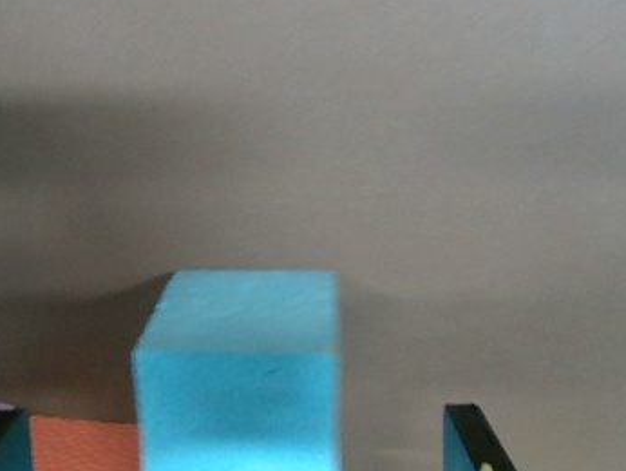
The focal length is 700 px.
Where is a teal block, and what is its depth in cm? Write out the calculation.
Position in the image: (236, 355)
Endpoints: (138, 399), (339, 399)
Size in the image = 339 - 138 = 201 px
Actual size ≈ 5.6 cm
Depth = focal length × actual size / size in the image = 700 × 5.6 / 201 = 19.5 cm
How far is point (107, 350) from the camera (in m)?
0.265
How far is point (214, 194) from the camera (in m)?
0.249
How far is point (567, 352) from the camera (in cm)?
25.7
